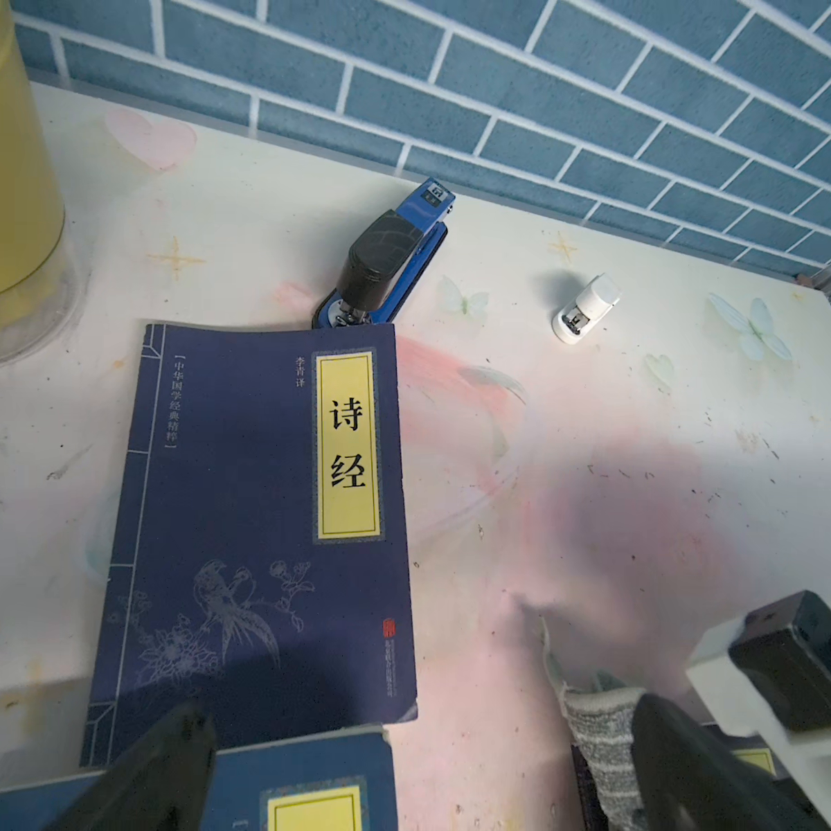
After a horizontal flip of the picture, would the book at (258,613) sit further to the left or right than the blue stapler?
Right

Compared with panning left, does panning the camera right carry more or less chance of the book blocking the middle of the view?
Less

Scanning the photo from top to bottom, which of the blue stapler or the book would you reach first?
The blue stapler

Compared with the blue stapler, does the book have more room between it and the photo's top edge?
Yes

